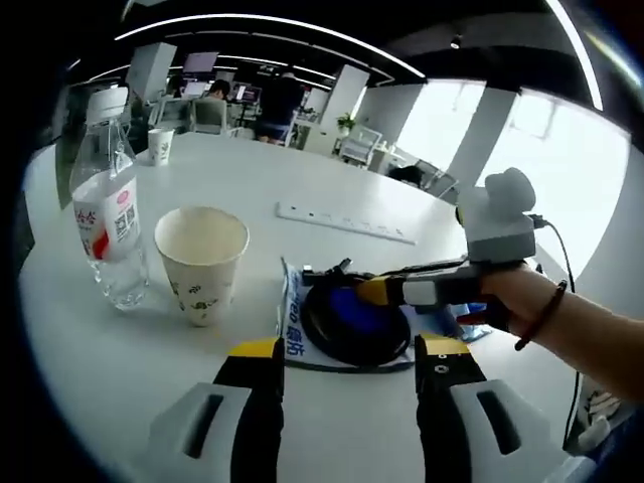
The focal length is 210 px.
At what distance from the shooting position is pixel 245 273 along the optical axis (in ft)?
0.695

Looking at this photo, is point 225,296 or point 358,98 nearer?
point 225,296

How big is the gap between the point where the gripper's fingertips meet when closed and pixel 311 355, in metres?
0.054

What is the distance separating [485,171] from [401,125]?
2.361 meters

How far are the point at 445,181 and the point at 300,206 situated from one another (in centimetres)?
191.3

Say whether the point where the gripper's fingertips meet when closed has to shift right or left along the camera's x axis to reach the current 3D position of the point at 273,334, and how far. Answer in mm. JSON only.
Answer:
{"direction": "left", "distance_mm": 58}

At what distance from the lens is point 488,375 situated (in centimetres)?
19.8

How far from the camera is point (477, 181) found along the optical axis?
225.3 centimetres

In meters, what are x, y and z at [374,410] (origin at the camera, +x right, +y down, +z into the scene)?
(0.027, 0.134, 0.139)

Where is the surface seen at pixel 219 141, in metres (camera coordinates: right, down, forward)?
(-0.437, -0.380, 0.597)

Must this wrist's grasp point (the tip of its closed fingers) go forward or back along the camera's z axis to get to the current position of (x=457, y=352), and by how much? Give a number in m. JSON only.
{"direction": "back", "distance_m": 0.045}

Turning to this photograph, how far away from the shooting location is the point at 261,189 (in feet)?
1.264

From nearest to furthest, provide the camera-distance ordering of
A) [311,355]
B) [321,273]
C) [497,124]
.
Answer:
[311,355] → [321,273] → [497,124]

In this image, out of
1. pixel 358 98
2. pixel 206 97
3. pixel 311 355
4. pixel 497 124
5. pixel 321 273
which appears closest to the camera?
pixel 311 355

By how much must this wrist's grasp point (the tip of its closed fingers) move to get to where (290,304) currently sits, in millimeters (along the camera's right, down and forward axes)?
(-43, -1, 55)

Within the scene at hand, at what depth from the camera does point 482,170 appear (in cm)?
218.6

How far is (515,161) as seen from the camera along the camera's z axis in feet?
5.765

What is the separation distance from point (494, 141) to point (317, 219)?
2.899 m

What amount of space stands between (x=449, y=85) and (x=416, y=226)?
160.08 inches

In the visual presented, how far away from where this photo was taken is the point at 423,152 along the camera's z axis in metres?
3.285

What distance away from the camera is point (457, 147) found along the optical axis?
263.9cm

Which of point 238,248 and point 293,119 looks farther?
point 293,119

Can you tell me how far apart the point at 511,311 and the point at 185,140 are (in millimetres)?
894

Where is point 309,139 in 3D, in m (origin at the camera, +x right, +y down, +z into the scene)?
(-0.462, -1.509, 2.662)

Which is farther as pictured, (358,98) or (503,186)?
(358,98)

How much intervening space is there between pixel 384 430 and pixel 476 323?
13.2 cm

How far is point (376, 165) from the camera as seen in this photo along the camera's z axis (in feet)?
10.092
